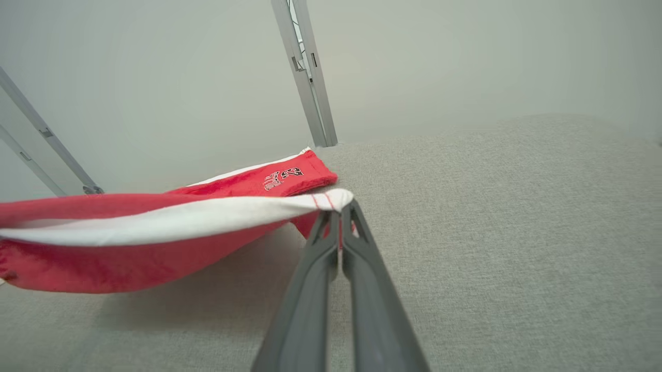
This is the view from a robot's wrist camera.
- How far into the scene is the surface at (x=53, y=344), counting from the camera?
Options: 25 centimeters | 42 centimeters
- 25 centimeters
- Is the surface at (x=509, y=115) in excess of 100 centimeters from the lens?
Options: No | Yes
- No
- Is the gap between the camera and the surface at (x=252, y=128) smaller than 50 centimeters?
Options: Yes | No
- No
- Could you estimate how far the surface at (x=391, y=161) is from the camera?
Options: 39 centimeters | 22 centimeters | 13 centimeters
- 39 centimeters
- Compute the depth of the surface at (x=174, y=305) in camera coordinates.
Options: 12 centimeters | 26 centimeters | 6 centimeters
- 26 centimeters
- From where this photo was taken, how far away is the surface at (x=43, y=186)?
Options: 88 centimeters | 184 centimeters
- 88 centimeters
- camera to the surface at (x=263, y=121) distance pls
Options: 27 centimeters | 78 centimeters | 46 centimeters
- 78 centimeters
